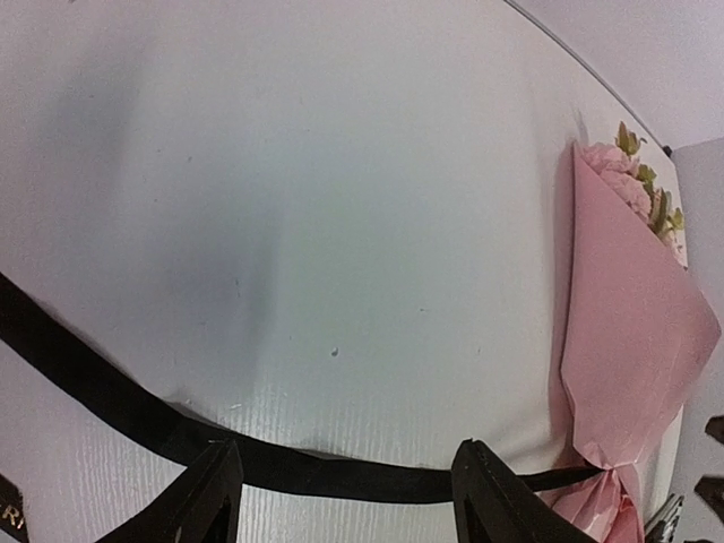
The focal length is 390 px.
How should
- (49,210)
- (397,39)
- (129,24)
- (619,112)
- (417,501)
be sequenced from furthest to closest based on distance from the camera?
(619,112) → (397,39) → (417,501) → (129,24) → (49,210)

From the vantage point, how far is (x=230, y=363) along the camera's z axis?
17.4cm

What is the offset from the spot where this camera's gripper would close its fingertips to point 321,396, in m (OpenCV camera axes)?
(-0.016, 0.018, 0.101)

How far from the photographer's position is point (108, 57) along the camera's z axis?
0.510 ft

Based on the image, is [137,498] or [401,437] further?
[401,437]

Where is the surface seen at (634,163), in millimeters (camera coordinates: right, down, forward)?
(285, -102, 309)

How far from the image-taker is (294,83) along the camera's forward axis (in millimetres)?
206

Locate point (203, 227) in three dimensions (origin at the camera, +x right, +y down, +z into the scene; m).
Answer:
(-0.072, -0.018, 0.175)

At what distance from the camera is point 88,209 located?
0.489ft

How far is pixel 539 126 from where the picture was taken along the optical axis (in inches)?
12.69

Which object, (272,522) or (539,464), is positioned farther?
(539,464)

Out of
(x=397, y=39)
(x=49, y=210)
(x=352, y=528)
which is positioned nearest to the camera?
(x=49, y=210)

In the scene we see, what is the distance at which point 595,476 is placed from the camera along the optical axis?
0.260m

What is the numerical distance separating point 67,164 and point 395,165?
0.608 feet

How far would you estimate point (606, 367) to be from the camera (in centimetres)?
25.8

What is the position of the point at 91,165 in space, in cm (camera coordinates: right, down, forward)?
(-12.4, -4.7, 15.1)

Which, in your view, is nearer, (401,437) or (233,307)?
(233,307)

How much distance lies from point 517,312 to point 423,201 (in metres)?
0.116

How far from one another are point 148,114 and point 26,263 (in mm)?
94

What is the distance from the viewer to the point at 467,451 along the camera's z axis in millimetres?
88

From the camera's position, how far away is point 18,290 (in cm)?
12.9

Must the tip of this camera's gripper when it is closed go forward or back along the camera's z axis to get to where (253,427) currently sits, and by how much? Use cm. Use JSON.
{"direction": "forward", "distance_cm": 8.2}

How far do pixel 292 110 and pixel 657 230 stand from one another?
365 mm

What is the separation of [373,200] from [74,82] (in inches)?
7.16

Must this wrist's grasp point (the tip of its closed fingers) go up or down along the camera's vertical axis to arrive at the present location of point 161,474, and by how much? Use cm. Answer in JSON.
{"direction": "down", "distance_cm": 4.9}

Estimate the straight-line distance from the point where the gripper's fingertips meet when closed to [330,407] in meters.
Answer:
0.106

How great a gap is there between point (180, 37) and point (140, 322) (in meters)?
0.155
